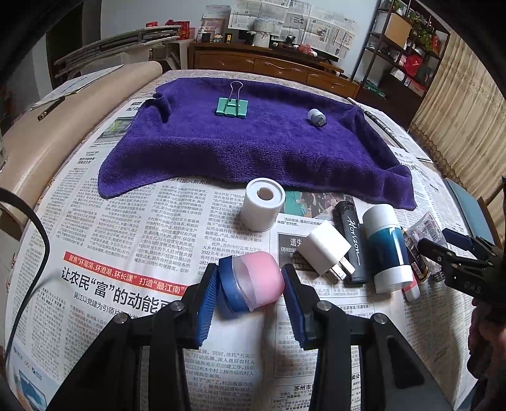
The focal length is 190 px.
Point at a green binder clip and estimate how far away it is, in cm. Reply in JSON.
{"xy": [227, 107], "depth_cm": 23.4}
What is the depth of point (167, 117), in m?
0.210
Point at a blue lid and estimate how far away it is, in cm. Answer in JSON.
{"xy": [234, 298], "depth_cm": 9.8}
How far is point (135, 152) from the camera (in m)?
0.143
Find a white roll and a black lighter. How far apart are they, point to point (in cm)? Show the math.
White roll: at (264, 197), depth: about 14.2 cm
Black lighter: at (345, 216), depth: about 16.1 cm
Gap in the image plane: about 7.6 cm
Depth gap = 16.1 - 14.2 = 1.9 cm
Distance = sqrt(gap in the image plane^2 + depth gap^2) = sqrt(7.6^2 + 1.9^2) = 7.8 cm
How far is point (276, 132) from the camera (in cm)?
23.0
